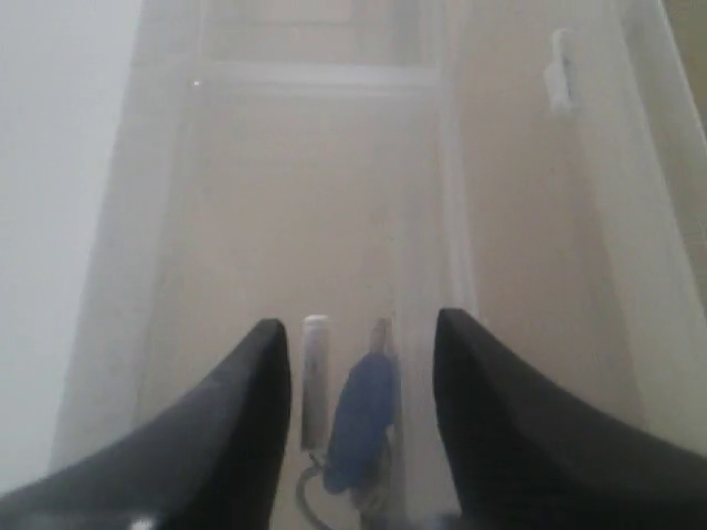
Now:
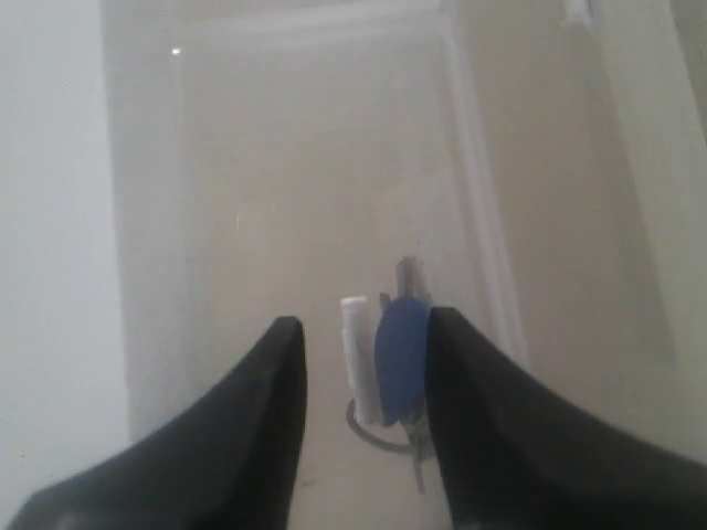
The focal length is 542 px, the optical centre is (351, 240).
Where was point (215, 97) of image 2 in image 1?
[225, 126]
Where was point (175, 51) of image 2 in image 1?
[196, 83]
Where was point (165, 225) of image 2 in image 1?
[151, 230]
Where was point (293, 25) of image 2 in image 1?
[306, 81]
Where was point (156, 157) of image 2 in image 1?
[158, 167]
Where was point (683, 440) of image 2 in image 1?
out of view
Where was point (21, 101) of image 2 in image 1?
[45, 102]
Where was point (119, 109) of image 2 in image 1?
[134, 123]
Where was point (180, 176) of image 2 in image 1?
[177, 187]
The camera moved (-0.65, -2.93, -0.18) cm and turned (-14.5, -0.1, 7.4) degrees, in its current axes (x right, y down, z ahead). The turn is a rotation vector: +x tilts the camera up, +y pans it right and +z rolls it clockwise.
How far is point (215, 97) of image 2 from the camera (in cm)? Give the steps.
Same point in image 1: (225, 126)
Lens distortion: small
With the camera's turn undone = (225, 126) rotated by (14.5, 0.1, -7.4) degrees = (191, -9)
Parallax in y = -9 − 97 = -106 px
Pixels from centre = -9 − 240 = -249 px
Depth = (focal length × move down − pixels from centre × move ahead) ÷ parallax = (542 × (-2.93) − (-249) × (-0.18)) ÷ (-106) = (-1588.06 − 44.82) ÷ (-106) = -1632.88 ÷ (-106) = 15.4 cm
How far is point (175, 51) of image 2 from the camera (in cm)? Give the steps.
Same point in image 1: (196, 83)
Lens distortion: small
With the camera's turn undone = (196, 83) rotated by (14.5, 0.1, -7.4) degrees = (149, -56)
Parallax in y = -56 − 51 = -107 px
Pixels from centre = -56 − 240 = -296 px
Depth = (focal length × move down − pixels from centre × move ahead) ÷ parallax = (542 × (-2.93) − (-296) × (-0.18)) ÷ (-107) = (-1588.06 − 53.28) ÷ (-107) = -1641.34 ÷ (-107) = 15.3 cm
